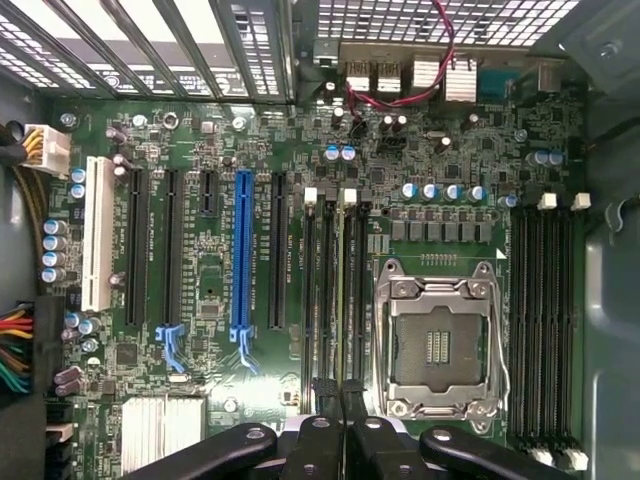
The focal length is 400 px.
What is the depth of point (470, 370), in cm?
23.3
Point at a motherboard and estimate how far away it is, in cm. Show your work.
Pixel: (258, 254)
Edge pixels: (50, 290), (580, 276)
Apparent size = √((580 - 50)² + (290 - 276)²) = 530 px
Real size ≈ 31.6 cm
Distance = focal length × real size / apparent size = 400 × 31.6 / 530 = 23.8 cm
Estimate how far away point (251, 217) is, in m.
0.23
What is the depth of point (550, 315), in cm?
23.3
